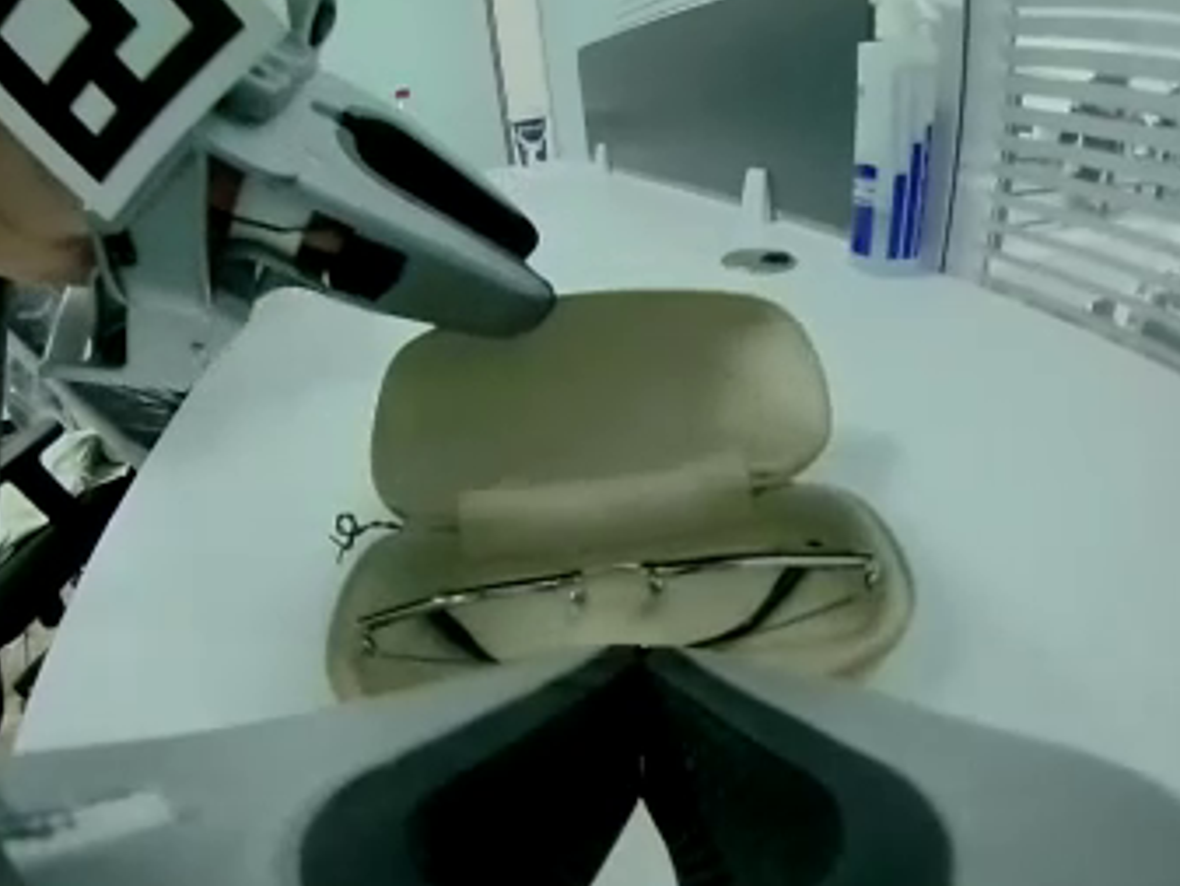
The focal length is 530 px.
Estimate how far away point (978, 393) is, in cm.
26.3
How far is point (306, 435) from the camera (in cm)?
28.0
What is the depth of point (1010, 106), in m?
0.33
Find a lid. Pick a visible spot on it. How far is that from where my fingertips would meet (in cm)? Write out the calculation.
Where the fingertips would meet: pixel (613, 627), depth ~ 10.7 cm
Lid: pixel (628, 379), depth ~ 19.4 cm
Ahead = object depth - fingertip depth = 19.4 - 10.7 = 8.7 cm
Right of the fingertips ~ 0.0 cm
Down from the fingertips ~ -5.3 cm
Total distance = sqrt(ahead**2 + right**2 + down**2) = sqrt(8.7**2 + 0.0**2 + (-5.3)**2) = 10.2 cm
